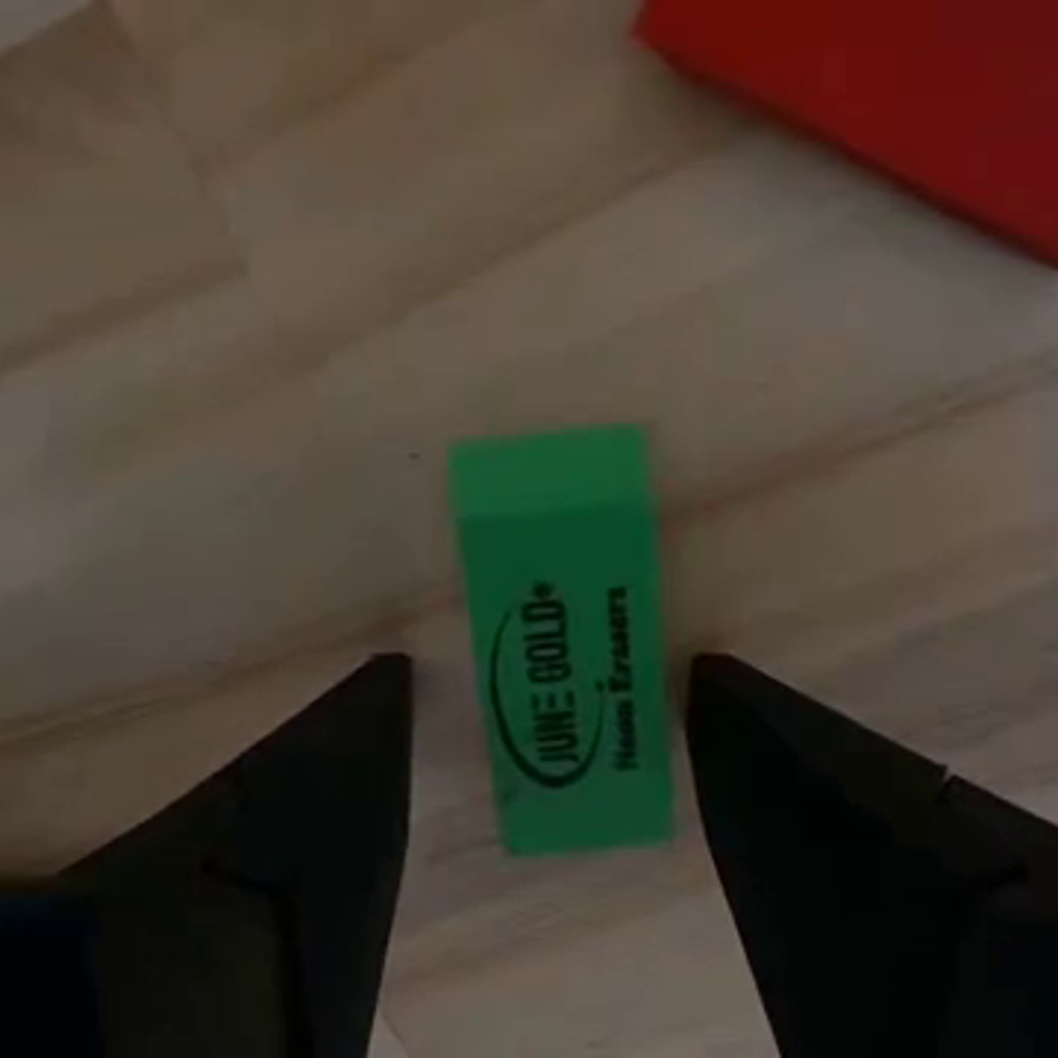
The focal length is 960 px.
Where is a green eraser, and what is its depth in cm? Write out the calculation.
Position in the image: (562, 639)
Edge pixels: (471, 650), (661, 629)
Apparent span = sqrt((661 - 471)^2 + (650 - 629)^2) = 191 px
Real span ≈ 2.0 cm
Distance = focal length * real span / apparent span = 960 * 2.0 / 191 = 10.1 cm
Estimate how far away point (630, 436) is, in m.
0.096
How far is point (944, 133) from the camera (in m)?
0.082
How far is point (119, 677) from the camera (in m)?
0.108
